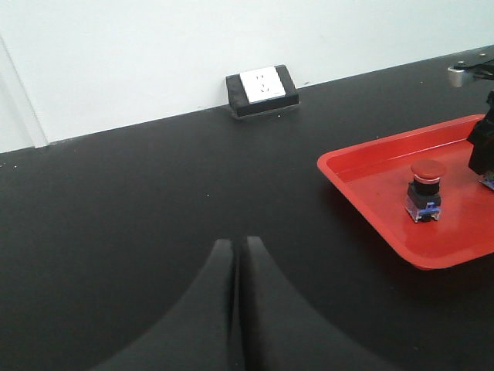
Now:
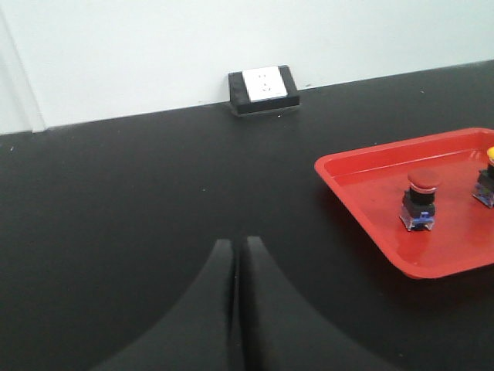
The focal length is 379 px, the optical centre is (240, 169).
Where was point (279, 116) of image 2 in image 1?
[278, 116]
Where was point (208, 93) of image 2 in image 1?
[207, 97]
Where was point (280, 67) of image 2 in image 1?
[277, 67]
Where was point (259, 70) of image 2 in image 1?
[257, 71]
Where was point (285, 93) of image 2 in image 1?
[283, 93]
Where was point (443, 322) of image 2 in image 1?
[456, 313]
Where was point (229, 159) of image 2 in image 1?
[231, 162]
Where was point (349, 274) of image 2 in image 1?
[357, 270]
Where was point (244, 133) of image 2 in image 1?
[244, 135]
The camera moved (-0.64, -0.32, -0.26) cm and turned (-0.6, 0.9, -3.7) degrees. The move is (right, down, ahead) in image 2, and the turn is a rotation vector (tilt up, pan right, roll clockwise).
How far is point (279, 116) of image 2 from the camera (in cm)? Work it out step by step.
Same point in image 1: (278, 116)
Lens distortion: small
Corrected for the turn = (278, 116) rotated by (0.6, -0.9, 3.7) degrees = (276, 114)
Parallax in x = 276 - 279 = -3 px, too small to triangulate
Estimated depth ~ 83.2 cm
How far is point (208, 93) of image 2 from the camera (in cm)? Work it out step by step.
Same point in image 1: (207, 97)
Lens distortion: small
Corrected for the turn = (207, 97) rotated by (0.6, -0.9, 3.7) degrees = (206, 91)
Parallax in x = 206 - 208 = -2 px, too small to triangulate
Estimated depth ~ 90.9 cm
